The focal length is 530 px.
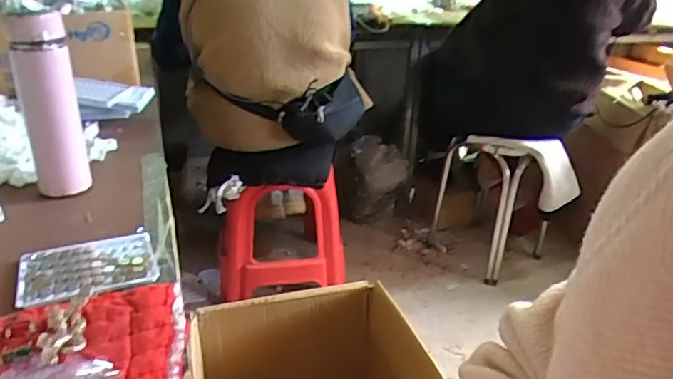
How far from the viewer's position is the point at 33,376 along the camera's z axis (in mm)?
426

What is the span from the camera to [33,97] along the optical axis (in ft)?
2.213

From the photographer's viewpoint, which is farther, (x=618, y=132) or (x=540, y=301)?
(x=618, y=132)

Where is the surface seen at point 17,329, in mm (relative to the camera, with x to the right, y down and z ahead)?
(-278, 122, 465)

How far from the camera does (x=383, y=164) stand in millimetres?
2042

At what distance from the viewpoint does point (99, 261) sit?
1.869 ft

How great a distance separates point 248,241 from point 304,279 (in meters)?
0.211

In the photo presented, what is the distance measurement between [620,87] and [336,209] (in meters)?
1.285

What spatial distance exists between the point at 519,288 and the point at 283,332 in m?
1.139

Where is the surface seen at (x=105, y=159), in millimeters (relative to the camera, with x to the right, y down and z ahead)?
(-355, -46, 822)

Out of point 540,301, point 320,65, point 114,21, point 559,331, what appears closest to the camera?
point 559,331

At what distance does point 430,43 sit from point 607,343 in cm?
189.2

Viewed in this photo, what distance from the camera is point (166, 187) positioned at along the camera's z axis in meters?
0.722

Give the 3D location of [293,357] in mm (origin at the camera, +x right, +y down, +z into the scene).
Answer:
(-77, 299, 947)

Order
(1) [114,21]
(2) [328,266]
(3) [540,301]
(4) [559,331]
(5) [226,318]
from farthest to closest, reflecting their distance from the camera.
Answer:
(2) [328,266], (1) [114,21], (5) [226,318], (3) [540,301], (4) [559,331]

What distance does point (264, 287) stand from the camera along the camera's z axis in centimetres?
156.6

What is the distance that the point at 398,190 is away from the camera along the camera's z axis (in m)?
2.093

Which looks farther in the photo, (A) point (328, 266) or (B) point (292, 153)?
(A) point (328, 266)

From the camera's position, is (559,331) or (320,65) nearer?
(559,331)

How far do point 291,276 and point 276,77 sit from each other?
0.594 m

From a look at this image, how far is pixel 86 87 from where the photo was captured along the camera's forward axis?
3.033 feet

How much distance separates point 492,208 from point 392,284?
0.631 metres

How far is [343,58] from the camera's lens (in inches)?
56.97
